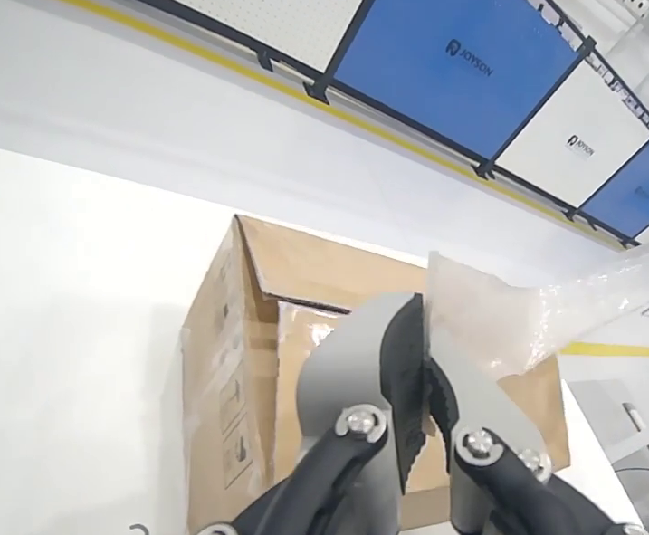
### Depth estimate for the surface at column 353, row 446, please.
Its depth is about 0.3 ft.

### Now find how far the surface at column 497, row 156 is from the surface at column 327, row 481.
Around 12.0 ft.

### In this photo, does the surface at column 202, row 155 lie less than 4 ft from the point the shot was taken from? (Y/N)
N

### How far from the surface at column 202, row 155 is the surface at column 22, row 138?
Best guess: 1.8 ft.

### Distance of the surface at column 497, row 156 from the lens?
11.0 ft or so.

